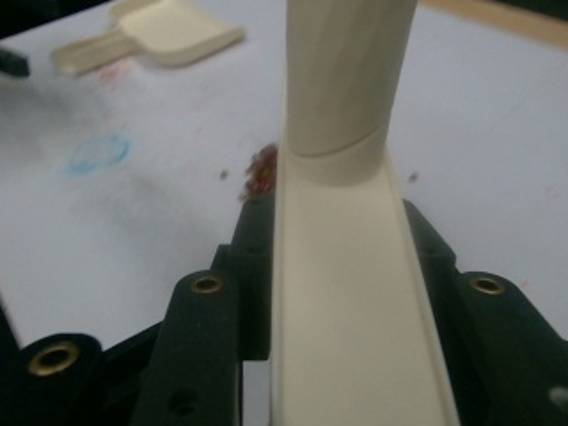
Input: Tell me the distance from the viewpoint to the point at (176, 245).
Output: 10.2 in.
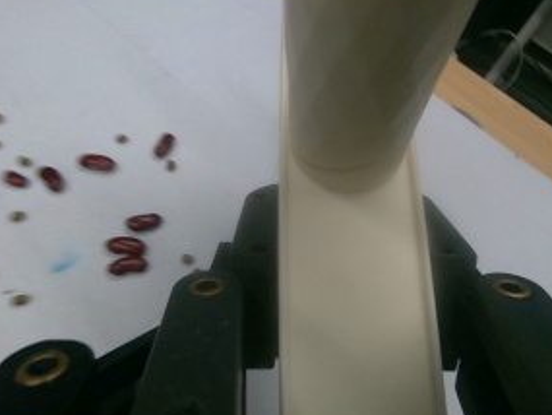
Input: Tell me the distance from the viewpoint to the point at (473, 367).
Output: 2.7 in.
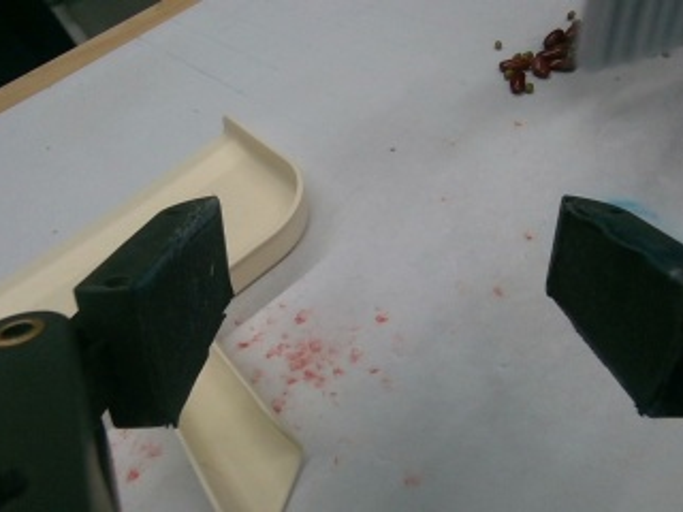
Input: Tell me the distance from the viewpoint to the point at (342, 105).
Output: 10.6 in.
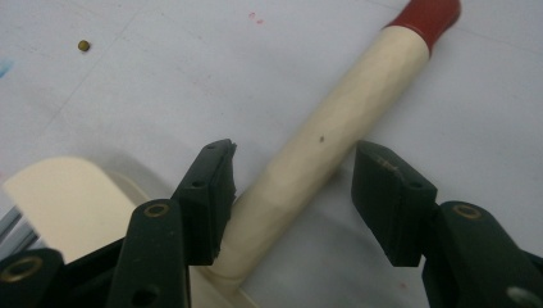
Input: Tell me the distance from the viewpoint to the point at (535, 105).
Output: 4.7 in.
